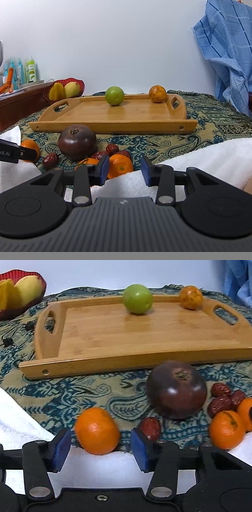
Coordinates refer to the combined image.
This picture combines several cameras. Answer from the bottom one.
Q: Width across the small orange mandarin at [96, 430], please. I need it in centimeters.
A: 3.4 centimeters
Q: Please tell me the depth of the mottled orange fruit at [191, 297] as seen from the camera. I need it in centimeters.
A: 38.5 centimeters
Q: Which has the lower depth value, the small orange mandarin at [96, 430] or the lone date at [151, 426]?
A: The small orange mandarin
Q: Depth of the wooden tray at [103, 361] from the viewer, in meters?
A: 0.248 meters
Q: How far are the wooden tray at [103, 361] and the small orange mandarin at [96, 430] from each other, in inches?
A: 4.3 inches
